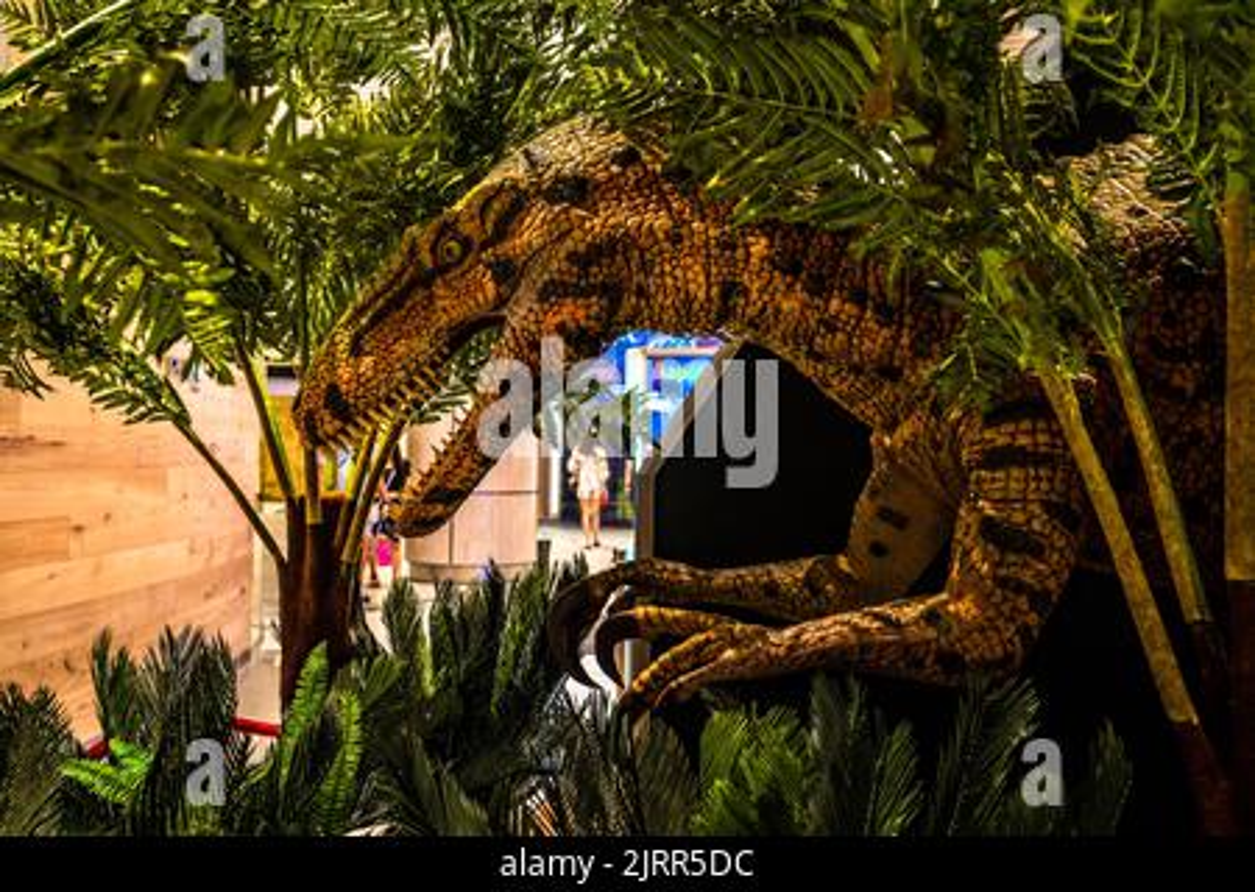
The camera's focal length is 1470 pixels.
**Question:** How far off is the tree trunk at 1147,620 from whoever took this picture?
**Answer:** 426.4 centimeters.

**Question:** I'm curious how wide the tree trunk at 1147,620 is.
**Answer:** 6.6 centimeters.

